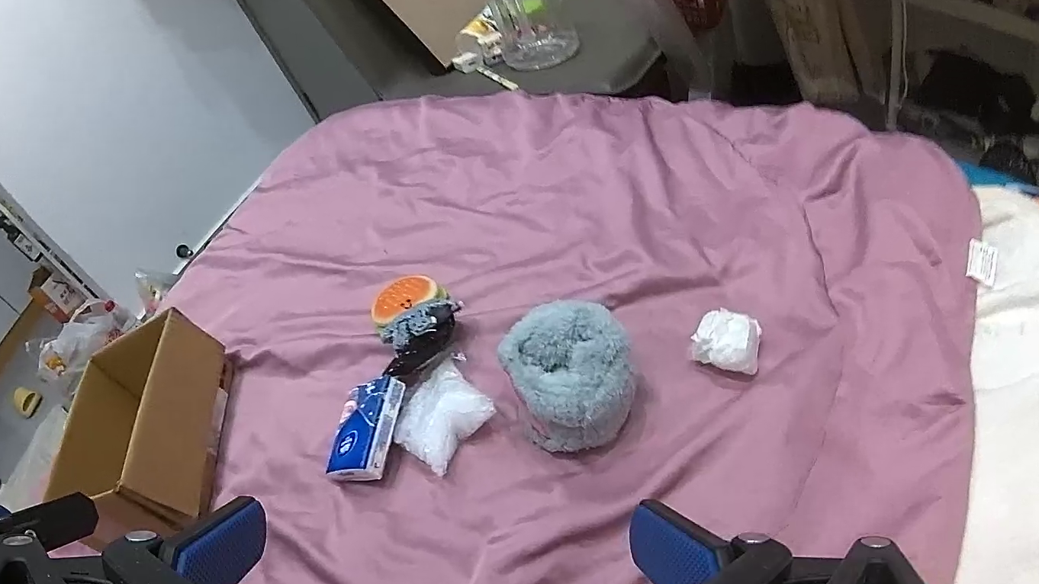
Rejecting the object shown lower in the frame, which of the blue tissue pack or the white crumpled wad would be chosen? Answer in JSON.
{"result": "the white crumpled wad"}
A crop window starts centred on the image; to move it farther from the white crumpled wad, should it slide left or right? Answer in JSON.
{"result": "left"}
To bring the white crumpled wad to the middle of the view, should the image content be dragged right or left? Answer in JSON.
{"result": "left"}
Bucketing x into two bins where bin 0 is the left half, which does the part of the empty cardboard box @ (140, 419) fall in, column 0 or column 1? Answer in JSON.
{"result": "column 0"}
To tow the blue tissue pack over to the fluffy grey paw toy, which way should the robot drag it, right or left? Answer in JSON.
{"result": "right"}
A snug case is made for the white crumpled wad and another for the fluffy grey paw toy. Which case should the gripper reach for to store the fluffy grey paw toy, the bigger box or the smaller box? Answer in JSON.
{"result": "the bigger box"}
